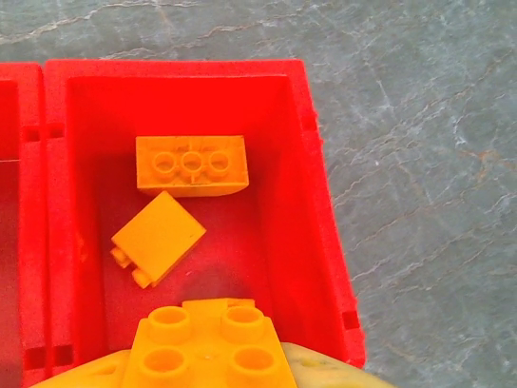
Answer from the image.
**With the gripper at the image centre, which of its sides is less likely to bump the orange-yellow brick at [157, 238], right or left?**
Right.

**If this photo were printed across a two-page spread, which page would the orange-yellow brick at [157, 238] be on, right or left?**
Left.

**If this image were projected onto a see-through screen, is the orange-yellow lego at [180, 165] on the right or left for viewers on the projector's side?**
Left.

